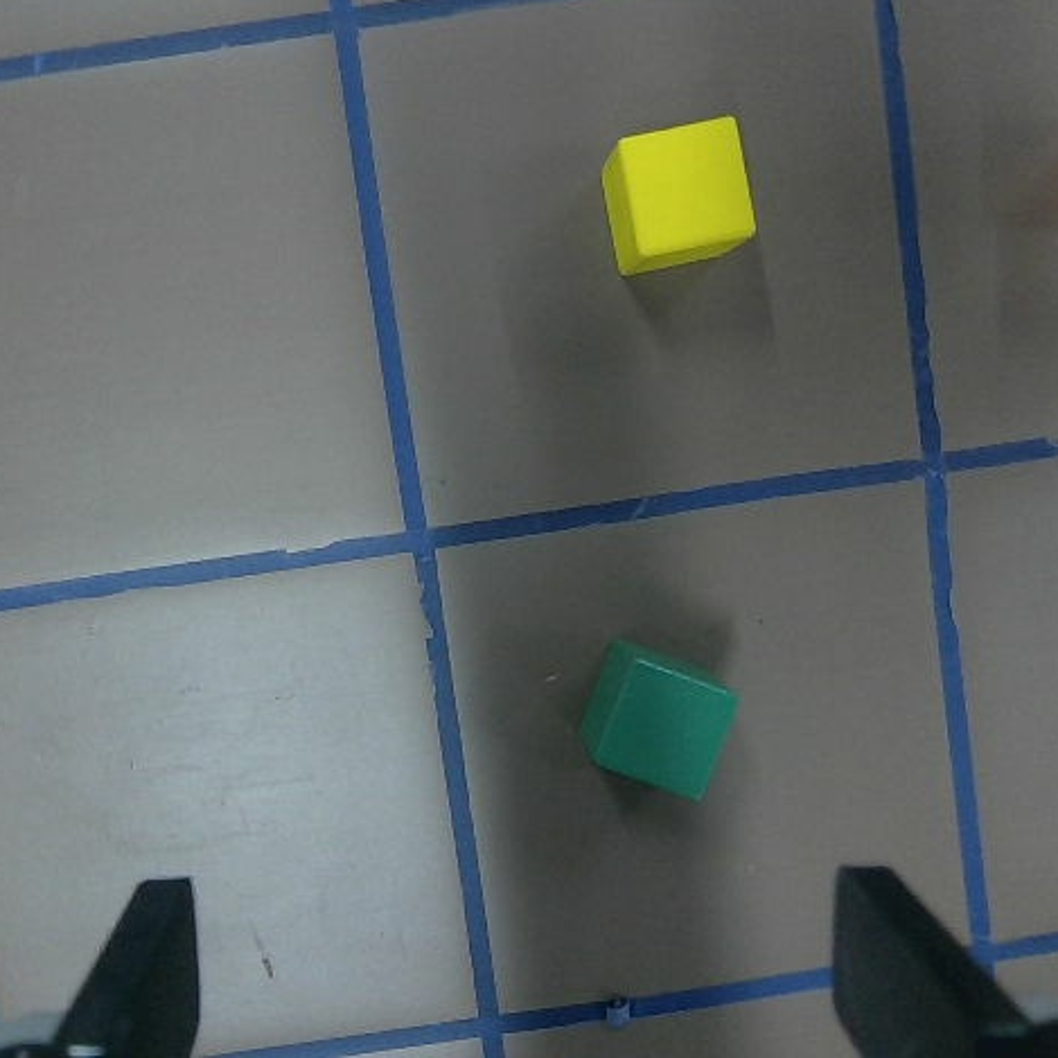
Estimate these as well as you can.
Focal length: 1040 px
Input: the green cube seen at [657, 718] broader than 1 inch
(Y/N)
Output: Y
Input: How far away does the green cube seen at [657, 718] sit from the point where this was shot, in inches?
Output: 17.5
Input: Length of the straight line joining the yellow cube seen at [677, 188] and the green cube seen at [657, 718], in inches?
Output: 8.7
